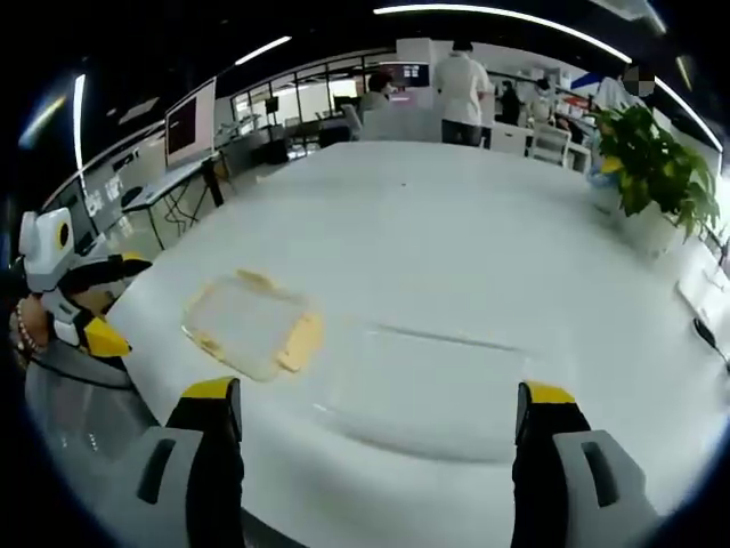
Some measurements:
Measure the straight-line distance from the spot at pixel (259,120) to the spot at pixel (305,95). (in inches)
approximately 47.3 in

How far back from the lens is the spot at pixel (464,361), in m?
approximately 0.195 m

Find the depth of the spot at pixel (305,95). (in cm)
approximately 371.6 cm

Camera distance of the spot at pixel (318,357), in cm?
approximately 21.1 cm

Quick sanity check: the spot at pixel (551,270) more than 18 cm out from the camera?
yes

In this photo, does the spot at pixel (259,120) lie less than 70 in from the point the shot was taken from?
no

